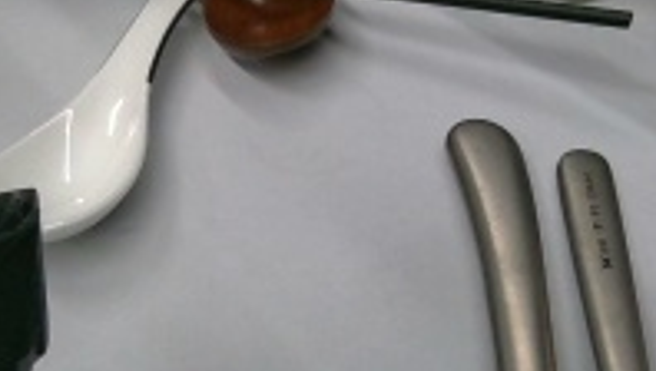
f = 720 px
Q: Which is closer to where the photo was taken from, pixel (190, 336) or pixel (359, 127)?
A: The closer one is pixel (190, 336).
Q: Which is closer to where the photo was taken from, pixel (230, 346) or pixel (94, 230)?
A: The closer one is pixel (230, 346).
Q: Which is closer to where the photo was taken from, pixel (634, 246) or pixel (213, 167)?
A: The closer one is pixel (634, 246).
